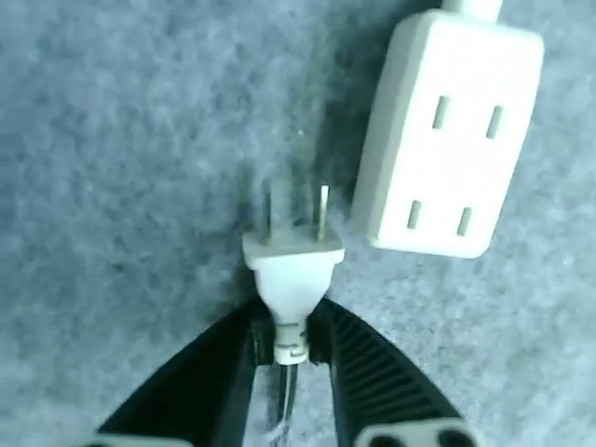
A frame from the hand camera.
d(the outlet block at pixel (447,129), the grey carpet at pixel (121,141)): 7 cm
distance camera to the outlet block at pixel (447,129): 9 cm
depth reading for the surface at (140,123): 9 cm
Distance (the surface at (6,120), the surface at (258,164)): 5 cm
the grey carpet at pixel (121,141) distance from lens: 9 cm
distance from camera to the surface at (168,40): 8 cm
